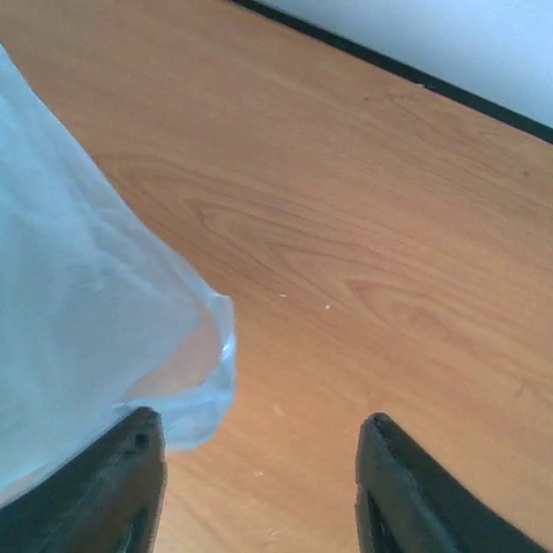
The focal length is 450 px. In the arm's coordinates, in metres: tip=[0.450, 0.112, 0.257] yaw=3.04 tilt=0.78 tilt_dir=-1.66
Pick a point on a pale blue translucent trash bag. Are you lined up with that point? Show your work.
Pale blue translucent trash bag: at (45, 316)
Spot straight below the gripper: (272, 417)
Offset right in the image: about -0.142 m
Offset up in the image: about 0.061 m
Image right, in the arm's axes = (cos(yaw), sin(yaw)) = (cos(3.04), sin(3.04)) = (-0.995, 0.101)
Image up, in the arm's axes = (-sin(yaw), cos(yaw)) = (-0.101, -0.995)
Move = offset right * image right + offset up * image up = -0.142 * (-0.995, 0.101) + 0.061 * (-0.101, -0.995) = (0.135, -0.075) m
Target = tip + move = (0.450, 0.112) + (0.135, -0.075) = (0.585, 0.037) m
Length of the move = sqrt(0.135^2 + (-0.075)^2) = 0.154 m
Lined up (within 0.02 m)? 0.154 >= 0.02, so no
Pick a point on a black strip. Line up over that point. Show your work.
Black strip: at (551, 135)
Spot straight below the gripper: (272, 417)
Offset right in the image: about 0.249 m
Offset up in the image: about 0.237 m
Image right, in the arm's axes = (cos(yaw), sin(yaw)) = (cos(3.04), sin(3.04)) = (-0.995, 0.101)
Image up, in the arm's axes = (-sin(yaw), cos(yaw)) = (-0.101, -0.995)
Move = offset right * image right + offset up * image up = 0.249 * (-0.995, 0.101) + 0.237 * (-0.101, -0.995) = (-0.272, -0.211) m
Target = tip + move = (0.450, 0.112) + (-0.272, -0.211) = (0.178, -0.099) m
Length of the move = sqrt((-0.272)^2 + (-0.211)^2) = 0.344 m
Lined up before moving (within 0.02 m)? 0.344 >= 0.02, so no
